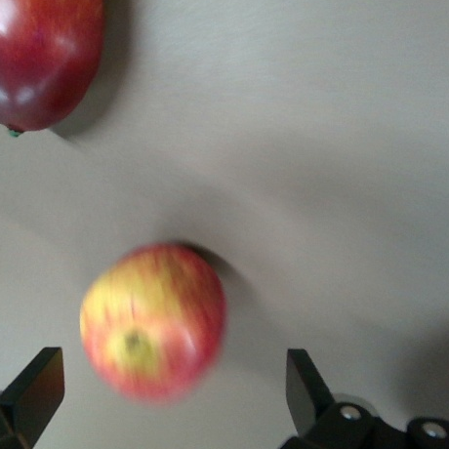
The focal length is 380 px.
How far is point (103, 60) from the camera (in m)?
0.20
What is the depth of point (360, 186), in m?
0.18
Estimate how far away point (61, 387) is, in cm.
15.2
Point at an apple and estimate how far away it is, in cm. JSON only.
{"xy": [152, 313], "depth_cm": 16.4}
